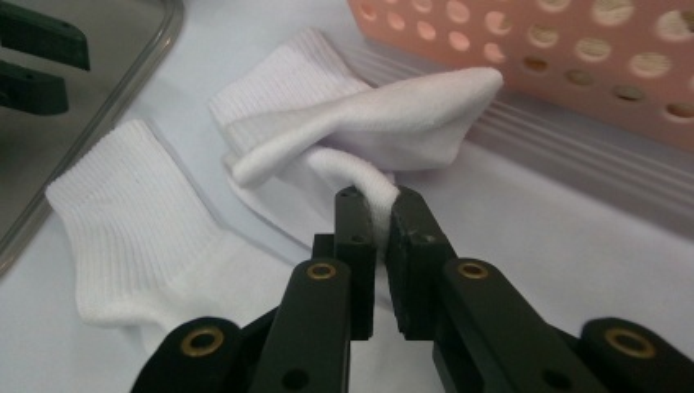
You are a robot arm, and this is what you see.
Please report how much more distance separates the camera from the flat sock @ column 139, row 221 than from the crumpled sock @ column 352, row 115.

Roughly 8.6 cm.

I'd like the distance from the camera to the surface at column 663, row 243.

That's 12.0 cm.

Can you estimate how far the surface at column 663, row 243 is from the flat sock @ column 139, row 221?

It comes to 22.9 cm.

At what distance from the camera does the surface at column 297, row 184 appear?

13.4 cm, roughly.

From the camera's point of view, which is nearer: the surface at column 568, row 318 or the surface at column 56, row 121?

It looks like the surface at column 568, row 318 is nearer.

which of the surface at column 496, row 303 and the surface at column 585, row 264 does the camera see from farther away

The surface at column 585, row 264.

Work out how far the surface at column 662, row 231 is from the crumpled sock @ column 352, row 115.

Straight line: 11.3 cm.

Where along the depth axis is the surface at column 662, row 231, counting from the camera?

I'd say 12.1 cm.

